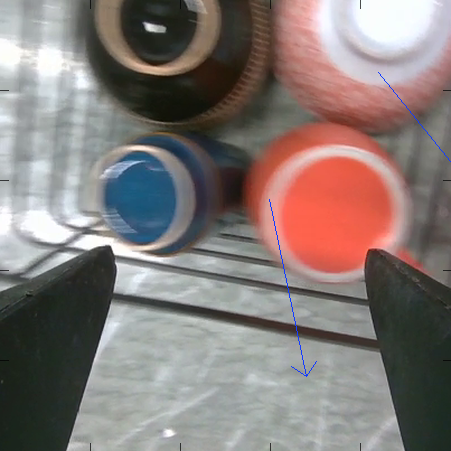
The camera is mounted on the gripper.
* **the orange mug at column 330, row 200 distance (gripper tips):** 5.1 cm
